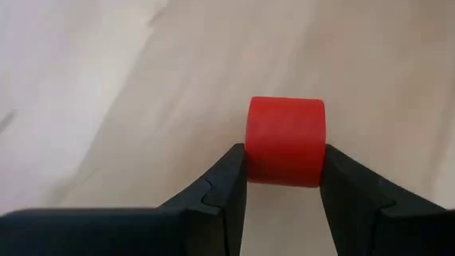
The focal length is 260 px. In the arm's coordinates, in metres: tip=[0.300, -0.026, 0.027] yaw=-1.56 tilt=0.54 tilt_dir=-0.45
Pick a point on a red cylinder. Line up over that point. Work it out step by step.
Red cylinder: at (285, 124)
Where the gripper would land: (280, 160)
Offset right in the image ≈ -0.005 m
Offset up in the image ≈ 0.014 m
Image right, in the arm's axes = (cos(yaw), sin(yaw)) = (cos(-1.56), sin(-1.56)) = (0.011, -1.000)
Image up, in the arm's axes = (-sin(yaw), cos(yaw)) = (1.000, 0.011)
Move = offset right · image right + offset up · image up = -0.005 · (0.011, -1.000) + 0.014 · (1.000, 0.011) = (0.014, 0.005) m
Goal = tip + move = (0.300, -0.026) + (0.014, 0.005) = (0.314, -0.021) m
Distance to move = √(0.014² + 0.005²) = 0.015 m
Lined up to begin with (within 0.02 m)? 0.015 < 0.02, so yes
